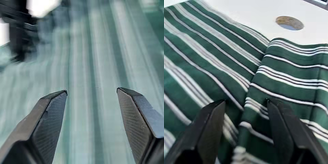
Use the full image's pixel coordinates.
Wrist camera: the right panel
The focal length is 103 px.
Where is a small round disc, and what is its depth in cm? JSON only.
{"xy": [289, 23], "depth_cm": 20.8}
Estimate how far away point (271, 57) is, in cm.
12.7
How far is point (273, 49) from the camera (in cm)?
14.2
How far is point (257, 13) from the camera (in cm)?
20.8
